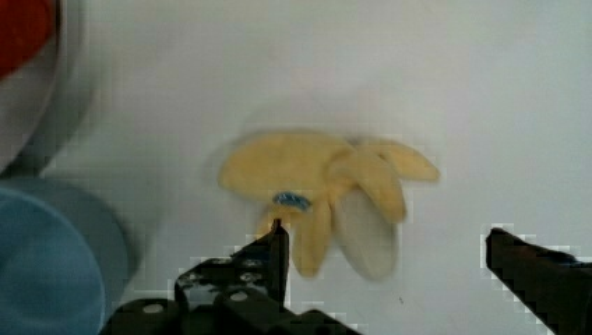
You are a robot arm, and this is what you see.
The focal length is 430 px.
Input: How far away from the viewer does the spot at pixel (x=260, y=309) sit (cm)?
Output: Somewhere near 9.7 cm.
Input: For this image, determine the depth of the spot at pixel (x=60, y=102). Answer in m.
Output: Close to 0.285 m.
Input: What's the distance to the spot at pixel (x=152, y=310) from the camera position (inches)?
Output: Estimated at 3.7 in.
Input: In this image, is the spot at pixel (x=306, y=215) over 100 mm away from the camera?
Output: Yes
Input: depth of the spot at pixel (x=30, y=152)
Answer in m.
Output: Approximately 0.284 m.
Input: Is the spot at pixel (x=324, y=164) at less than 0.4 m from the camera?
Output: Yes
